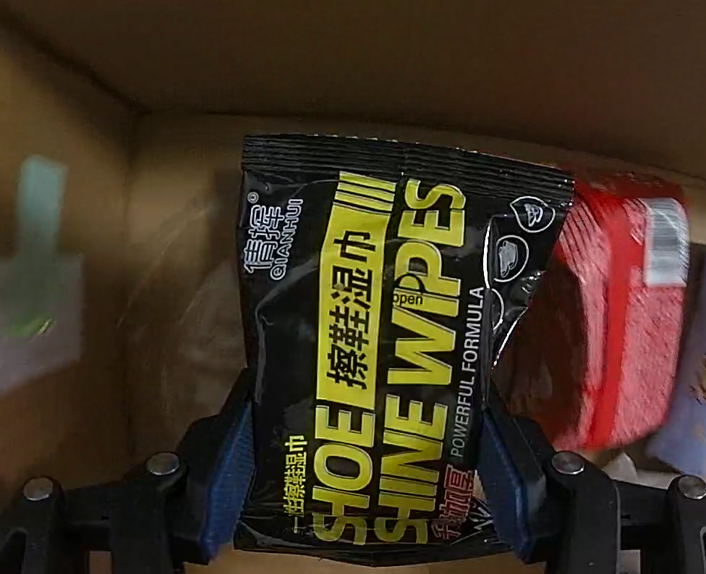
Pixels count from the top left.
Tell me the distance from the viewpoint to the spot at pixel column 433, row 302. Reply in plain English.
Answer: 9.2 cm or so.
From where this photo was taken, how far away is the wipes pack near column 380, row 341? Reply in plain English.
Answer: About 9.3 cm from the camera.
Could you estimate how far the spot at pixel column 239, row 144 is from the camera? Reply in plain English.
Answer: Approximately 14.9 cm.
So how far away from us is the box near column 359, row 6 in this picture? Reply in plain English.
Answer: Approximately 8.3 cm.
please estimate depth for the spot at pixel column 433, row 221
Reply in plain English.
Answer: 9.2 cm or so.
Tell me: the spot at pixel column 220, row 467 or the spot at pixel column 220, row 39, which is nearer the camera? Reply in plain English.
Answer: The spot at pixel column 220, row 467, I think.
Report the depth value at the spot at pixel column 427, row 486. Reply in plain English.
Answer: Close to 9.5 cm.
What distance separates the spot at pixel column 442, row 204 from the camera? Reply in plain English.
Answer: Somewhere near 9.2 cm.
